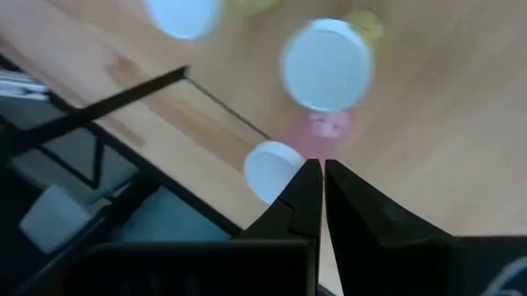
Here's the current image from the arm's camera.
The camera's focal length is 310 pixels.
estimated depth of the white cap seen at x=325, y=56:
90 millimeters
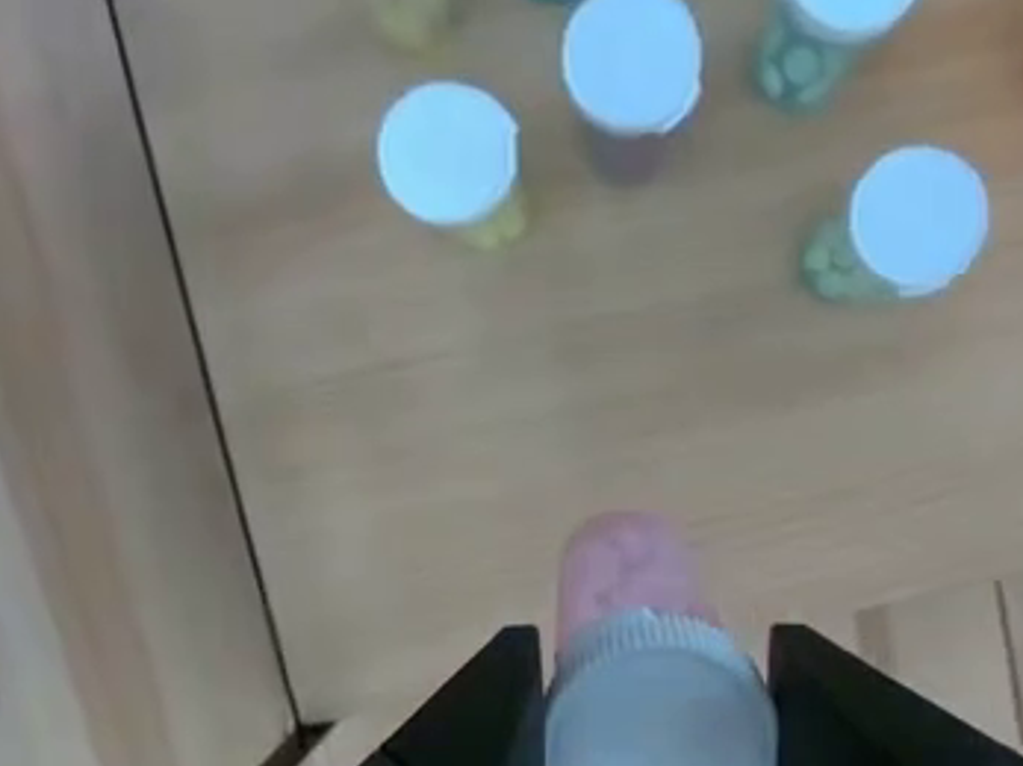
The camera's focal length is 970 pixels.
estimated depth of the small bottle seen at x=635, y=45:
178 millimeters
